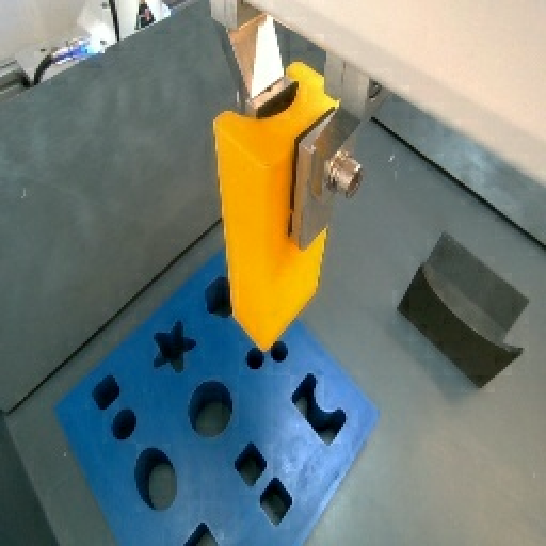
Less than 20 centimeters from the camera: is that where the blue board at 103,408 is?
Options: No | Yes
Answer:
No
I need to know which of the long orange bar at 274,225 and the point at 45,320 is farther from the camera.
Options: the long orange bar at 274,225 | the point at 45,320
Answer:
the point at 45,320
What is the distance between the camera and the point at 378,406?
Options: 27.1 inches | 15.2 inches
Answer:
15.2 inches
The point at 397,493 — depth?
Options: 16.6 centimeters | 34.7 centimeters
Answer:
34.7 centimeters
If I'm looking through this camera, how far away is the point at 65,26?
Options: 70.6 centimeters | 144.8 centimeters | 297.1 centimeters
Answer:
70.6 centimeters
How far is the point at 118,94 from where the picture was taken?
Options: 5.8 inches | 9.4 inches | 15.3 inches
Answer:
15.3 inches
